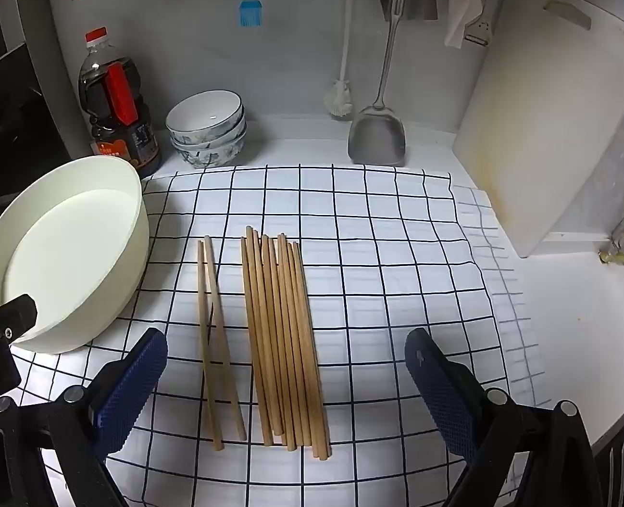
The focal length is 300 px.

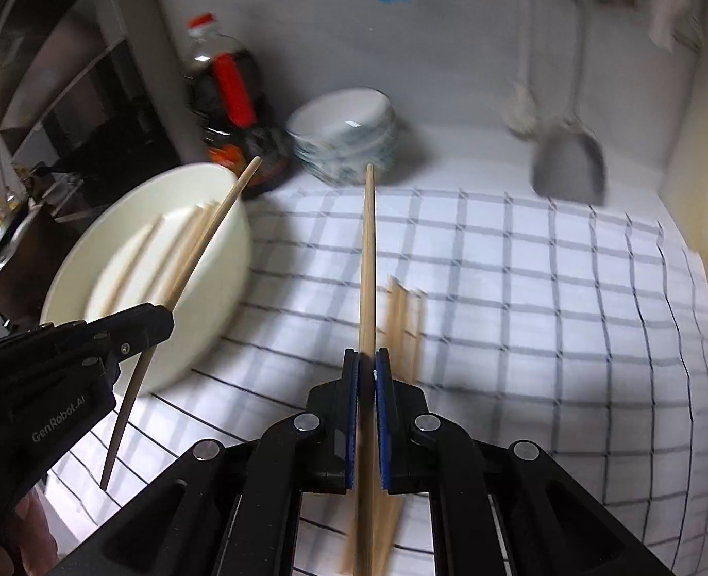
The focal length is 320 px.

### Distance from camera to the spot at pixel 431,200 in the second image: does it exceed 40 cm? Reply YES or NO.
NO.

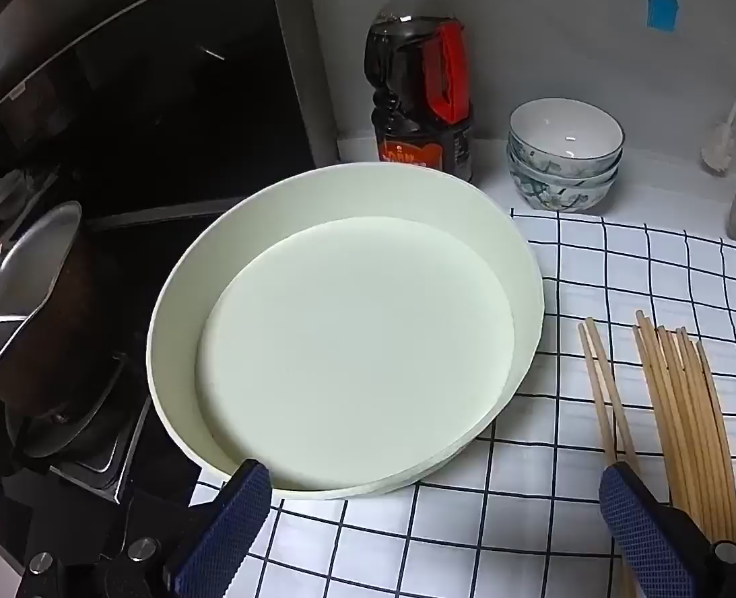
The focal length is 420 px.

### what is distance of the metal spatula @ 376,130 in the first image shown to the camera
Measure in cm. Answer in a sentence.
The z-distance from the camera to the metal spatula @ 376,130 in the first image shown is 40.8 cm.

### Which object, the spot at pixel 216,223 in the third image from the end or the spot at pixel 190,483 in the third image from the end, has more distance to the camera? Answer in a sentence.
Of the spot at pixel 216,223 in the third image from the end and the spot at pixel 190,483 in the third image from the end, the one with the larger depth is the spot at pixel 216,223 in the third image from the end.

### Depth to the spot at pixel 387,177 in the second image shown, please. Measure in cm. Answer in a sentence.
The camera sees the spot at pixel 387,177 in the second image shown at a depth of 37.0 cm.

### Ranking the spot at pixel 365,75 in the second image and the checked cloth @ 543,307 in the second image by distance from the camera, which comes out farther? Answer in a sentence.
Of the spot at pixel 365,75 in the second image and the checked cloth @ 543,307 in the second image, the one with the larger depth is the spot at pixel 365,75 in the second image.

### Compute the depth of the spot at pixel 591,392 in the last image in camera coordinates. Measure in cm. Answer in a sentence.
The estimated depth of the spot at pixel 591,392 in the last image from the camera is 27.4 cm.

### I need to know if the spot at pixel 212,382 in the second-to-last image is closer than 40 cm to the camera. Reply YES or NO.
YES.

